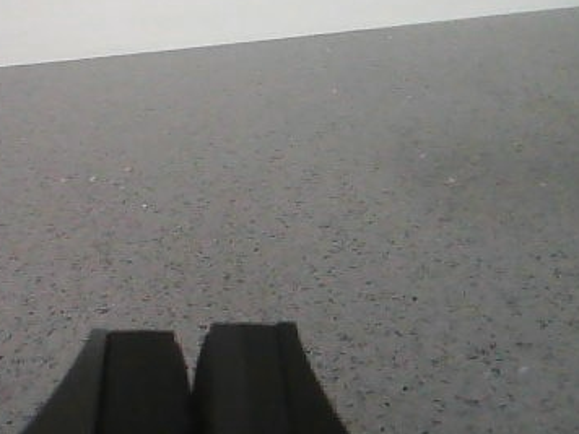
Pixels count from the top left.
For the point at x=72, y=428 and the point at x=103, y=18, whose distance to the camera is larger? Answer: The point at x=103, y=18, by depth.
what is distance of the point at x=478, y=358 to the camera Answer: 30.1 centimetres, roughly.
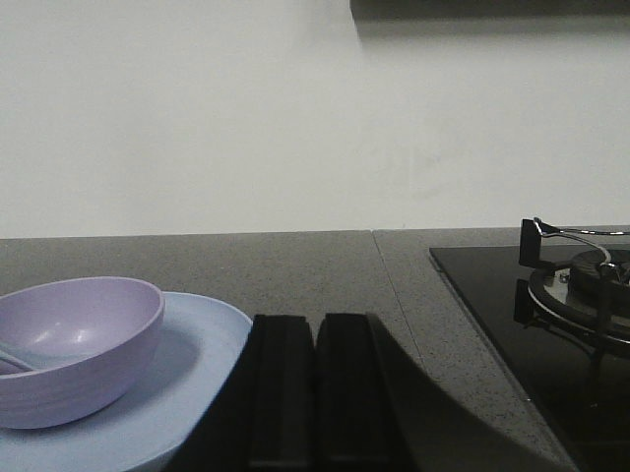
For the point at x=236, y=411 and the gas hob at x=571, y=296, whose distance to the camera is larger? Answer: The gas hob at x=571, y=296, by depth.
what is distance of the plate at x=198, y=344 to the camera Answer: 38.0 centimetres, roughly.
